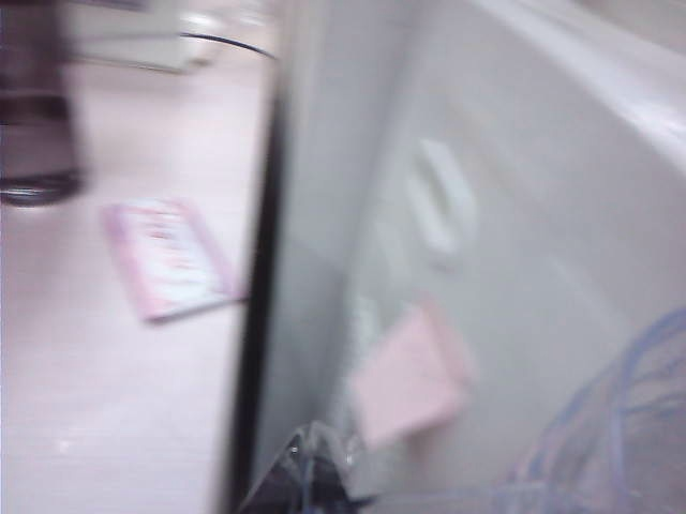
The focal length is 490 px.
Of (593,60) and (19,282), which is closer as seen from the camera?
(593,60)

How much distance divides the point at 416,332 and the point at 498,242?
0.090m

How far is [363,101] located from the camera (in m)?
0.364

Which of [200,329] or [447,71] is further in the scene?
[200,329]

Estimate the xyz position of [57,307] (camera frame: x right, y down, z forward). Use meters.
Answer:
(-0.187, 0.031, 0.310)

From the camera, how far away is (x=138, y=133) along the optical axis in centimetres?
50.9

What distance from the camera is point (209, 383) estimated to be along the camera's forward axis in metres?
0.283

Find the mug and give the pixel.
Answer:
(611,428)

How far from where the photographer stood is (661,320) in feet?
0.398

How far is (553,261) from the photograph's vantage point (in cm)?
16.2

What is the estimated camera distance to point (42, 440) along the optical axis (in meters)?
0.243

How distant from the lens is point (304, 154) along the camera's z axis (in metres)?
0.395

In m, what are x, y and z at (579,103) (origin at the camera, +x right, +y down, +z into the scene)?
(0.072, -0.049, 0.156)

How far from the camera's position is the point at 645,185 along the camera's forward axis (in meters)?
0.128

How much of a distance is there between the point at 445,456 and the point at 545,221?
124 millimetres

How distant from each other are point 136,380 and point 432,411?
0.167 metres

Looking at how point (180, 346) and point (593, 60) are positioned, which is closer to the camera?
point (593, 60)

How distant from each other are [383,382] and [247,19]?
2.714 ft
